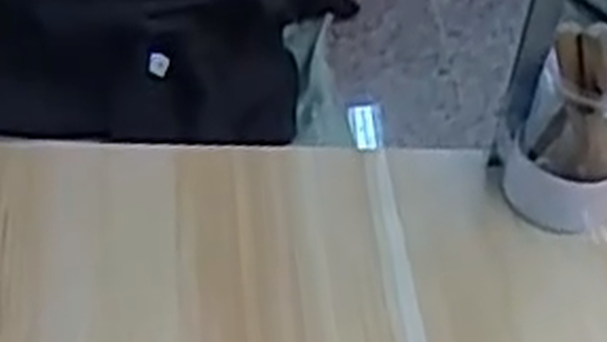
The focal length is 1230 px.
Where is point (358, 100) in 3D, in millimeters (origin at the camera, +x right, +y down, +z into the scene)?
(102, -130, 2276)

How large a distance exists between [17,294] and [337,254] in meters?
0.215

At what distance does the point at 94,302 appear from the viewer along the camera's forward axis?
2.737 ft

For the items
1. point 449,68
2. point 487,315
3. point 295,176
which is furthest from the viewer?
point 449,68

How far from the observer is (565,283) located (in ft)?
2.640

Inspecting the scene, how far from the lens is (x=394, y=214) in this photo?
88.1cm

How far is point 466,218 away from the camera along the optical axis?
2.992ft

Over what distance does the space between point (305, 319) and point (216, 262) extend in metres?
0.077

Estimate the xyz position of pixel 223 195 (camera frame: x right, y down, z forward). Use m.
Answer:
(-0.056, 0.017, 0.864)

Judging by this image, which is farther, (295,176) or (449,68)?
(449,68)

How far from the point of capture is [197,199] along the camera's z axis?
86.3cm

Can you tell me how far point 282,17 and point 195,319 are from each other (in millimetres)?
1535

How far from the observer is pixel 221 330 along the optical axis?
82.4 cm

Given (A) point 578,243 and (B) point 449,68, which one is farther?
(B) point 449,68

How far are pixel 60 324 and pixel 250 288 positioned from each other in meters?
0.129

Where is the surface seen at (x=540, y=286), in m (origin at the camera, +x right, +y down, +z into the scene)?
(0.157, 0.077, 0.812)

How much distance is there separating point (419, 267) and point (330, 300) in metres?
0.082

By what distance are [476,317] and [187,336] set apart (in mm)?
195

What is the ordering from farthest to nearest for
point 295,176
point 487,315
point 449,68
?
1. point 449,68
2. point 295,176
3. point 487,315

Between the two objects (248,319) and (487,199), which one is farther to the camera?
(487,199)

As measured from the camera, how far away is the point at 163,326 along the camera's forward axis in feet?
2.724

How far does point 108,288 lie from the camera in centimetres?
83.9

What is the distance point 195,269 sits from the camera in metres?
0.842
